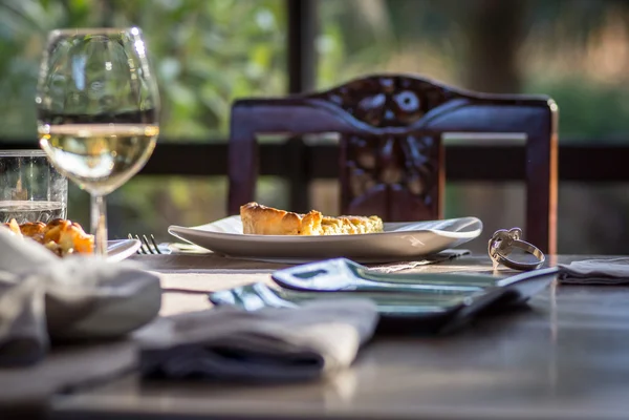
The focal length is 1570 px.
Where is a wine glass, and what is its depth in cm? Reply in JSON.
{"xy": [96, 111], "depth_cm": 112.4}
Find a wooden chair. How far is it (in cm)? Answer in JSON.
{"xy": [402, 144], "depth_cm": 197.2}
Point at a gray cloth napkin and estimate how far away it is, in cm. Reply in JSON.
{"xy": [258, 342], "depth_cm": 97.7}
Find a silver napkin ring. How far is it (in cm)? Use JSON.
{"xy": [506, 248], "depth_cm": 139.5}
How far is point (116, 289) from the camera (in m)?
1.029
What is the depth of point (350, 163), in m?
1.990
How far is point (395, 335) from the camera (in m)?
1.086
